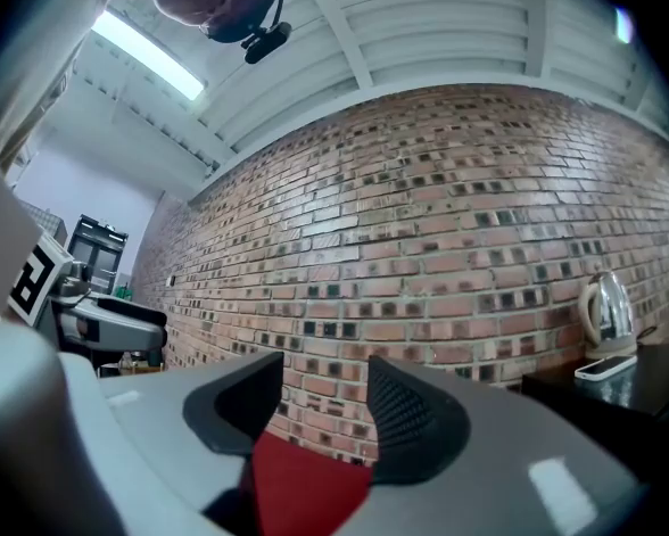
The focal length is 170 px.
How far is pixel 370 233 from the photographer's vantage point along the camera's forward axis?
1.614 ft

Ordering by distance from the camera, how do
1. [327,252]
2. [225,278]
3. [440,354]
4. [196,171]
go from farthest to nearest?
[196,171]
[225,278]
[327,252]
[440,354]

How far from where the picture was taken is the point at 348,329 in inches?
17.20

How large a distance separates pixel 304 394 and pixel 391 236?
1.698 ft

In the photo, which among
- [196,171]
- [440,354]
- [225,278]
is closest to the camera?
[440,354]

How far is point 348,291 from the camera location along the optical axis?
0.469 meters

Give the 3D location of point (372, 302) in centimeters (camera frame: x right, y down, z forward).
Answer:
(9.8, 8.8, 43.3)

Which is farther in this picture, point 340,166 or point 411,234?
point 340,166

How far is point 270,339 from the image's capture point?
53.5 centimetres

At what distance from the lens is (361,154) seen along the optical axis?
606 mm

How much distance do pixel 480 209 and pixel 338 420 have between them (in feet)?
2.211

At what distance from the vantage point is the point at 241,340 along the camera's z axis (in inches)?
23.36

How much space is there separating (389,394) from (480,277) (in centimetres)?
41.5

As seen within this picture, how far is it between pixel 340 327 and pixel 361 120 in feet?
3.015

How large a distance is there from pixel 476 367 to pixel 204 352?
1078mm

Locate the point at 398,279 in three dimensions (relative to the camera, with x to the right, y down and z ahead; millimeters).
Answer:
(163, 29, 420)

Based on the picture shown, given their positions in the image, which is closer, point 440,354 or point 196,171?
point 440,354

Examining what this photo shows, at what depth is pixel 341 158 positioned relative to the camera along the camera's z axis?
0.643m

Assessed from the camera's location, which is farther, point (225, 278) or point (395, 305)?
point (225, 278)

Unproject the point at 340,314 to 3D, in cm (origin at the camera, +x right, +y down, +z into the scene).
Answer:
(1.7, 12.7, 45.9)

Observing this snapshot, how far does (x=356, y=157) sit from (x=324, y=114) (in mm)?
582

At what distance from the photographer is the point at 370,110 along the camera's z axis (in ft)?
2.245

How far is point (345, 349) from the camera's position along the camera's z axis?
0.423 meters
